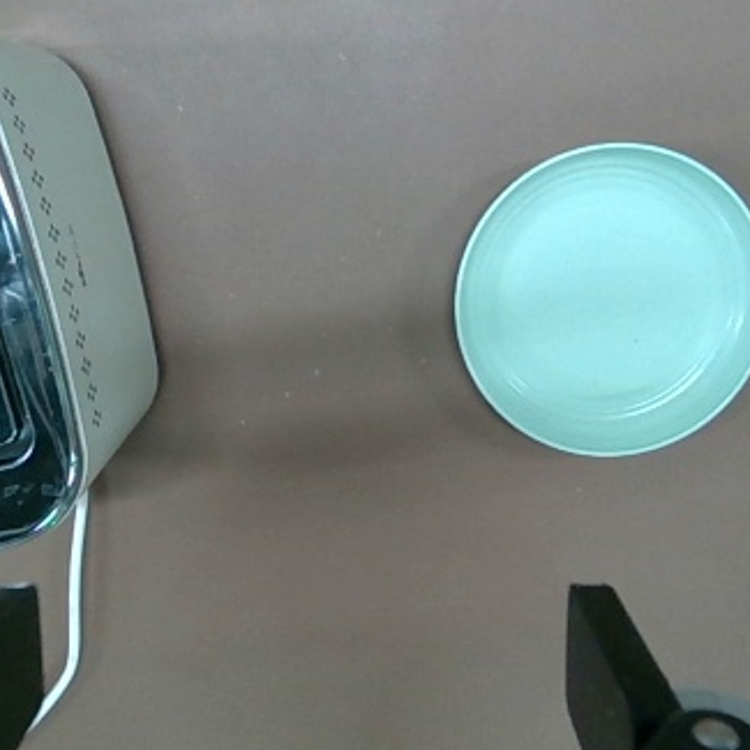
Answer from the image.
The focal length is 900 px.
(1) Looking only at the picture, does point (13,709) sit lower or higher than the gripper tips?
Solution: lower
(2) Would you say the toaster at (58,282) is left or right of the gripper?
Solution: left
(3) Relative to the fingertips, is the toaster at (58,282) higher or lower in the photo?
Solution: higher
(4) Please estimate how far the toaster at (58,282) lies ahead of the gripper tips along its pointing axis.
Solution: roughly 25.6 centimeters
